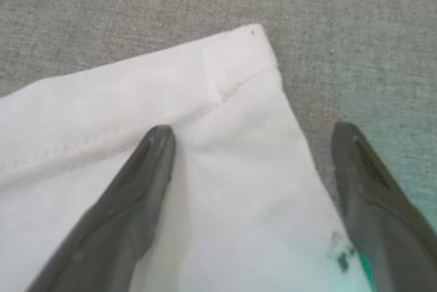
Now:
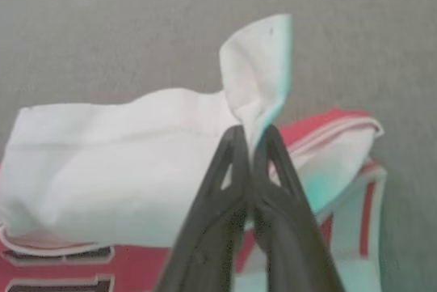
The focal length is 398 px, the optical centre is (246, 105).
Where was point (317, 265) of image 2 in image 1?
on the gripper
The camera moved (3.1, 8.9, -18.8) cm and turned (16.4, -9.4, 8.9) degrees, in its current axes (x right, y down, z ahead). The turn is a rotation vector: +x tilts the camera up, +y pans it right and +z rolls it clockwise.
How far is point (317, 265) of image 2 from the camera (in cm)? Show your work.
In image 1: it moves with the camera, so can't triangulate
Estimated depth ≈ 6.5 cm
